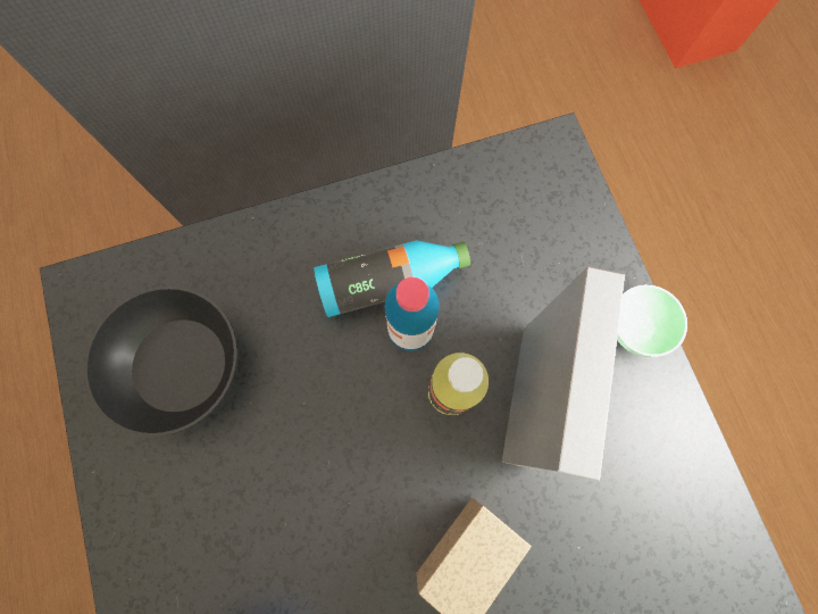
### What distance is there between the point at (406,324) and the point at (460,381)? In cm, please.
8.5

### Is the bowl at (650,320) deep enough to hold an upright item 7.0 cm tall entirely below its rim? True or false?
false

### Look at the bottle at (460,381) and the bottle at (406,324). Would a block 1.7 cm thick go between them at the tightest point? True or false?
true

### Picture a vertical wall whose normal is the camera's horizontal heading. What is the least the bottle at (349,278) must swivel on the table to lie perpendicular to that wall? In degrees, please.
72

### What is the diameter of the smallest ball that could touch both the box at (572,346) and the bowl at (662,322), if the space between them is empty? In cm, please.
6.7

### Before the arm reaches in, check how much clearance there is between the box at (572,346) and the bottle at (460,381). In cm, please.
4.4

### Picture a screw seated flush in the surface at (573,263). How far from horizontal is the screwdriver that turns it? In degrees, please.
90

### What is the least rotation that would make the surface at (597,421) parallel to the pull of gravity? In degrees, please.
90

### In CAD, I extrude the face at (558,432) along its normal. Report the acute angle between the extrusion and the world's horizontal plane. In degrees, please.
0

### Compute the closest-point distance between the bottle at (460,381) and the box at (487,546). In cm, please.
9.2

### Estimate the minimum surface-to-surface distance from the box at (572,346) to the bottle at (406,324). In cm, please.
10.6

